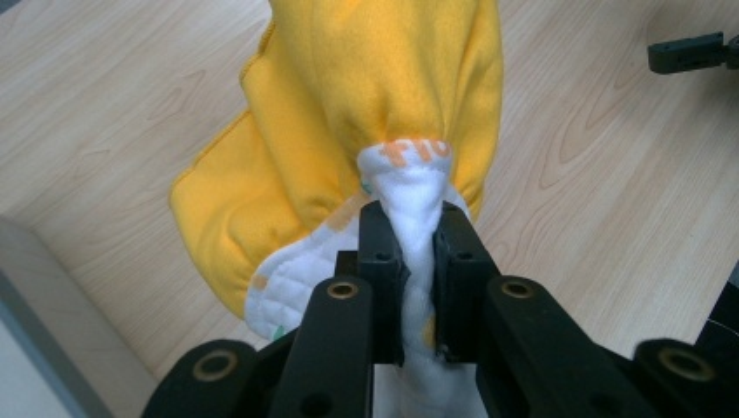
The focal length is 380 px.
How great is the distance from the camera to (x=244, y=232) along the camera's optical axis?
0.15 m

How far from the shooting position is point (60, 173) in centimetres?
28.5

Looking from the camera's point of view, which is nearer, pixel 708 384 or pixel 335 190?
pixel 708 384

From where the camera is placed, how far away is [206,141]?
29.2 cm

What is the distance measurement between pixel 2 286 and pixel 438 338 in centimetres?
20.7

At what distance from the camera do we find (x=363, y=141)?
8.8 cm

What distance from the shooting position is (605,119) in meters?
0.30

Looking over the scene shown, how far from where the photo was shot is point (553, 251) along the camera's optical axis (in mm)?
263

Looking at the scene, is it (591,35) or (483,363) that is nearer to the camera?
(483,363)

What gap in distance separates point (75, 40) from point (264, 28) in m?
0.16

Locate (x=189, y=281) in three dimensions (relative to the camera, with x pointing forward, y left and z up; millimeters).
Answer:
(257, 123, -49)

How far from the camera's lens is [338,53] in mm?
84

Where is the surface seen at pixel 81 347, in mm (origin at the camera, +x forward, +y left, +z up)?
(190, 146, -70)

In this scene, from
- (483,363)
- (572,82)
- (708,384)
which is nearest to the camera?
(708,384)

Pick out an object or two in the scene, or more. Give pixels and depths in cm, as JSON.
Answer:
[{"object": "yellow cloth", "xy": [366, 105], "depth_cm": 8.2}]

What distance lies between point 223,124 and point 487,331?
278 mm

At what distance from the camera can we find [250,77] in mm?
143

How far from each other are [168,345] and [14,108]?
0.24 meters
